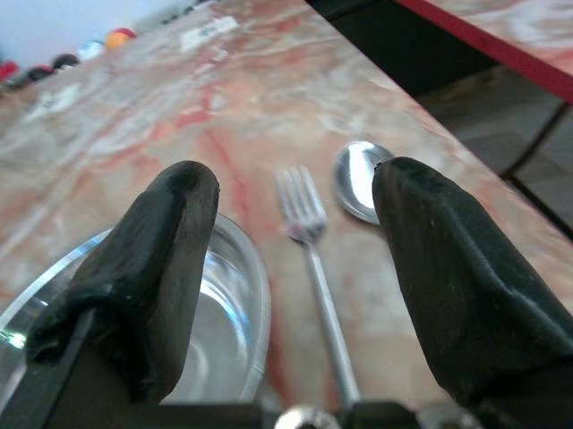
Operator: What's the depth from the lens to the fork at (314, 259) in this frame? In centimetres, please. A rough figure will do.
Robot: Estimated at 17 cm.
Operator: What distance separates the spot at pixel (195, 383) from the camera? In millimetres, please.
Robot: About 145 mm.
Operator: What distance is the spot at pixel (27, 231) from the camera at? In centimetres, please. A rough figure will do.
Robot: 32 cm or so.
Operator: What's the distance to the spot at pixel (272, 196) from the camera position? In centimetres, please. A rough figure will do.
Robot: 23 cm.
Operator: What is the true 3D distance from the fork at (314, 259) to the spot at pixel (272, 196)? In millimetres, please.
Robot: 73 mm or so.
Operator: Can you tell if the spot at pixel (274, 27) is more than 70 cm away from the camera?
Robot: No
